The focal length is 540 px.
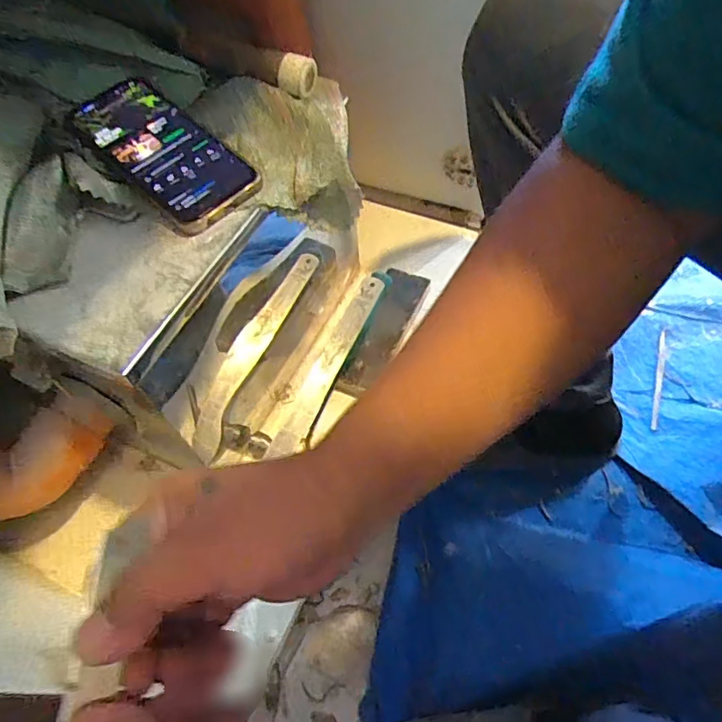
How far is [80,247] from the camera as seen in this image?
41.4cm

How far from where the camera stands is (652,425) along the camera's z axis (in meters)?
0.691

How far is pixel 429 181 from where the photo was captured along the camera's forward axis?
28.21 inches

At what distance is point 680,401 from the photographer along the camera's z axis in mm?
704

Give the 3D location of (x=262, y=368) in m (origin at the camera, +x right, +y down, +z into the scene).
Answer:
(-0.114, 0.008, 0.626)

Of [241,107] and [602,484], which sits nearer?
[241,107]

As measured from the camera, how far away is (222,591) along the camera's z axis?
0.709ft

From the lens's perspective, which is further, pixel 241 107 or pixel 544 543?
pixel 544 543

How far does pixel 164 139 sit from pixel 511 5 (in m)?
0.288

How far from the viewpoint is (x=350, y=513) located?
23.7cm

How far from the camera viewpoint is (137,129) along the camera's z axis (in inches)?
17.88

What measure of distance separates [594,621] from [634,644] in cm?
3.9

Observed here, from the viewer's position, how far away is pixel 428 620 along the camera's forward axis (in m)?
0.576

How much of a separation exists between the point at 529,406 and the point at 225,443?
1.240ft

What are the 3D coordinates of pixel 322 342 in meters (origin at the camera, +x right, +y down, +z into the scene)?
(-0.046, -0.023, 0.643)

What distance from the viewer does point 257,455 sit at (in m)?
0.570

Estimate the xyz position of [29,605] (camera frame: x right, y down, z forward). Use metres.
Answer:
(-0.310, 0.228, 0.502)

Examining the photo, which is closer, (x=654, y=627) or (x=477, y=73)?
(x=477, y=73)

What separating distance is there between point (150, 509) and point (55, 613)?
36.5 centimetres

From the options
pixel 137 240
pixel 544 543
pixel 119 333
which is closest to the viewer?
pixel 119 333

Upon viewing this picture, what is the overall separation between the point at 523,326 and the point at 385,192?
0.536 meters

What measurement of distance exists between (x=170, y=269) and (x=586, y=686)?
1.795 ft

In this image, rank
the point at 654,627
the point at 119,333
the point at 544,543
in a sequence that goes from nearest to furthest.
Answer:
1. the point at 119,333
2. the point at 654,627
3. the point at 544,543
